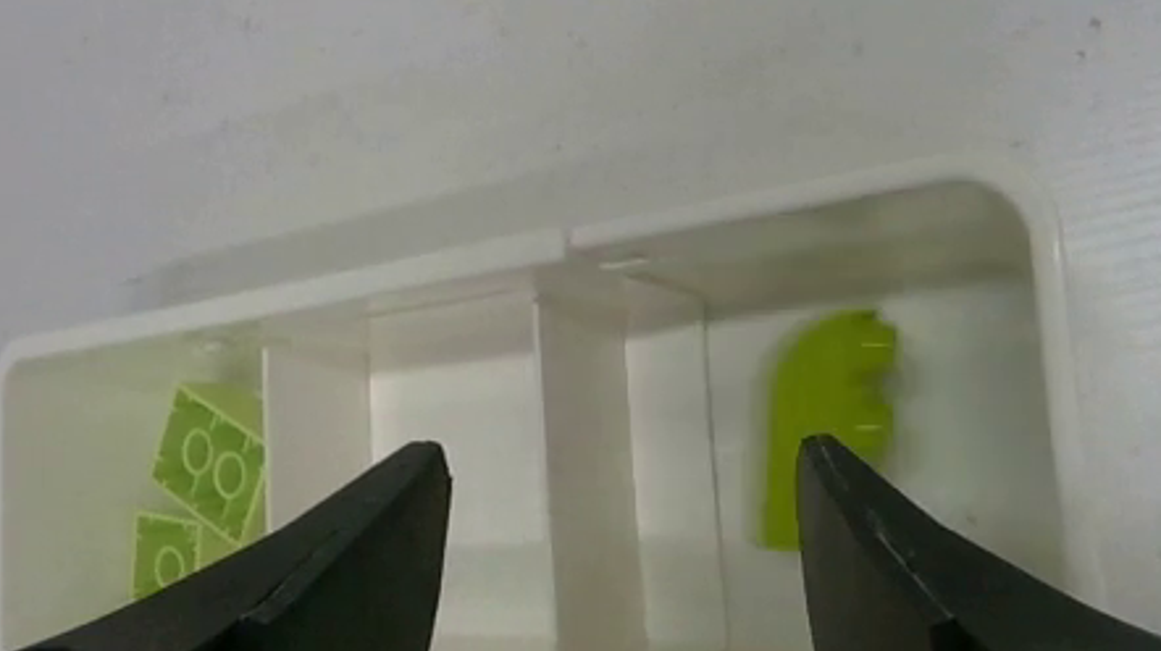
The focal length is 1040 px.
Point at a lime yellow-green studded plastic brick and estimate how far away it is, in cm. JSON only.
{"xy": [828, 374], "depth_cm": 23.0}
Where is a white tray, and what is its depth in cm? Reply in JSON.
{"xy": [584, 366], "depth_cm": 23.9}
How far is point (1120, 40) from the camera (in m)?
0.210
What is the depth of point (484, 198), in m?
0.288
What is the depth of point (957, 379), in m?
0.219
